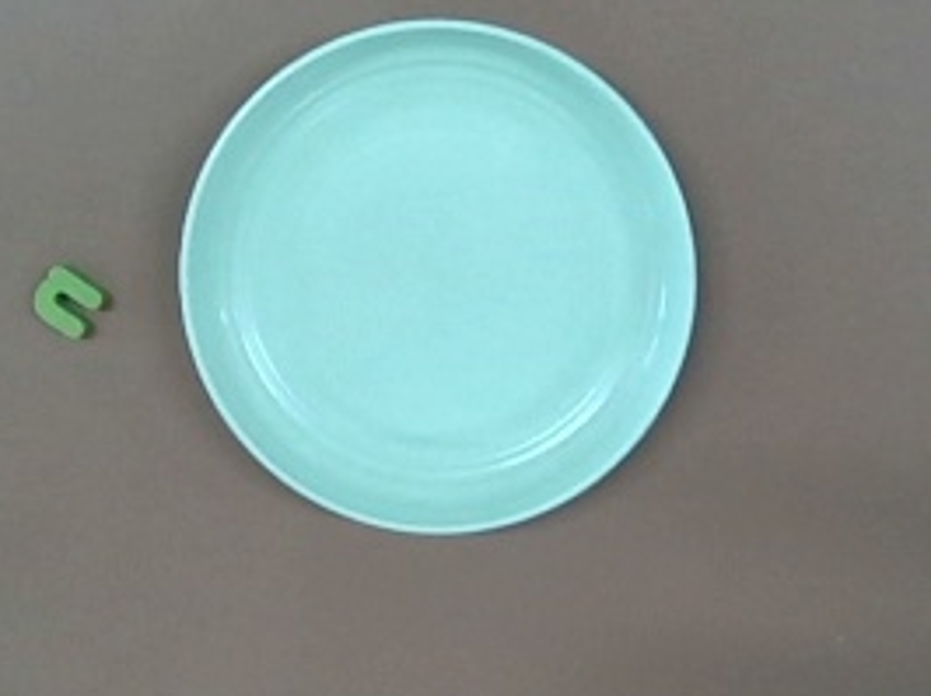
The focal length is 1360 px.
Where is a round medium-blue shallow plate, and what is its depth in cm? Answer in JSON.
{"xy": [435, 232], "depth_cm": 53.7}
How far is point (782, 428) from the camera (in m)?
0.56
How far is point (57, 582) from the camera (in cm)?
58.3
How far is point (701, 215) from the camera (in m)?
0.54
